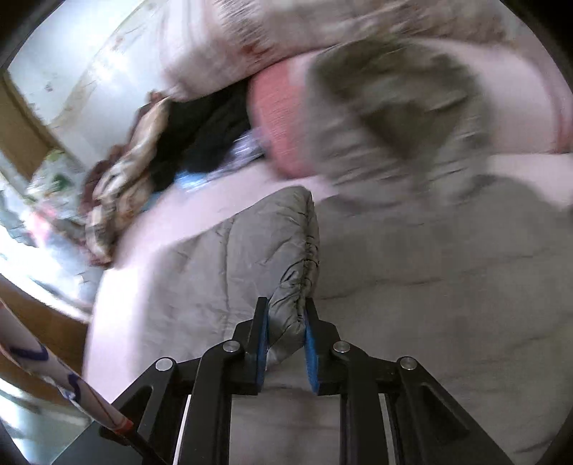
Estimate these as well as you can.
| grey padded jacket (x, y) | (x=448, y=286) |
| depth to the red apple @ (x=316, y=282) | not in frame |
